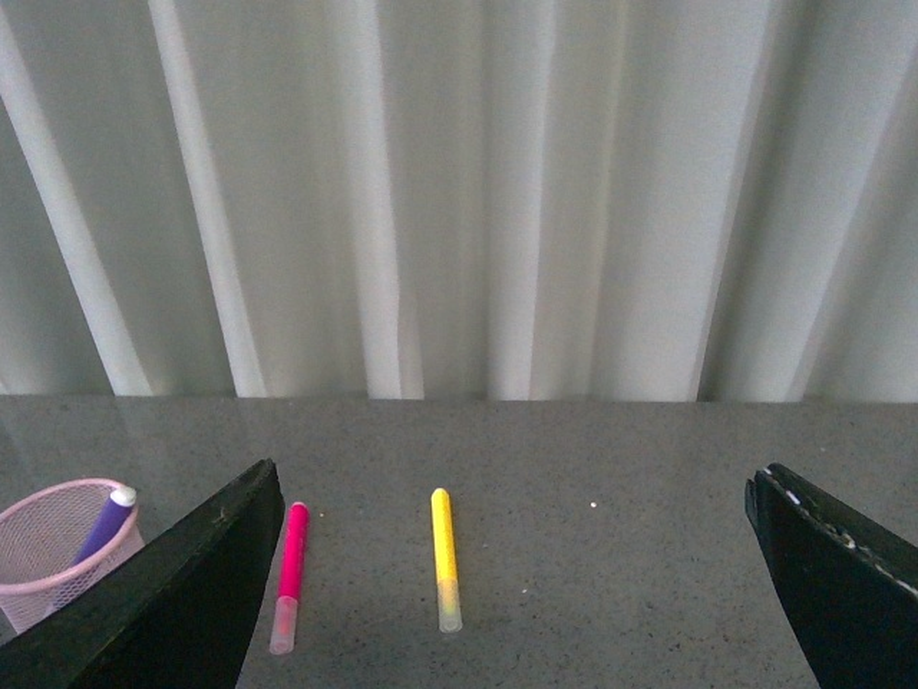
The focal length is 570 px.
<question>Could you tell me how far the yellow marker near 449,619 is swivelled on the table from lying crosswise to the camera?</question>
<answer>85°</answer>
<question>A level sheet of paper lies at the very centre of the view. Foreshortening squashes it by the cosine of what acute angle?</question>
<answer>62°</answer>
